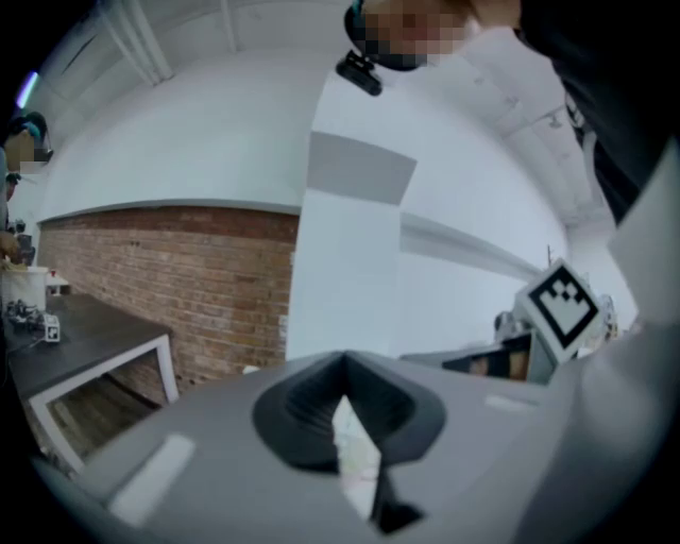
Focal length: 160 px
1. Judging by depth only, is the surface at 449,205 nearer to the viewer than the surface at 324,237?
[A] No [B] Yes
[A] No
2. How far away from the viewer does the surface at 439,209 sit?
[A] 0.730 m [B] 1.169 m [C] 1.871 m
[A] 0.730 m
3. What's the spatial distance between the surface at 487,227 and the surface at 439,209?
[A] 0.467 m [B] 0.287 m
[A] 0.467 m
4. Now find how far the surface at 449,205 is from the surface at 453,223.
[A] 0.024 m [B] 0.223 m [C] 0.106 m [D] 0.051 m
[C] 0.106 m
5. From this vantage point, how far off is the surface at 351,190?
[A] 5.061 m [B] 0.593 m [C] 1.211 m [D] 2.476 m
[B] 0.593 m
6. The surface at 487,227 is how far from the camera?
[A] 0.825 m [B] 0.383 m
[A] 0.825 m
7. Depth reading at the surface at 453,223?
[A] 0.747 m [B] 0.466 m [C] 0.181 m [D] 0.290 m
[A] 0.747 m
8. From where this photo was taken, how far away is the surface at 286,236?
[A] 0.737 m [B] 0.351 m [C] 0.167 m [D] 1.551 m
[A] 0.737 m
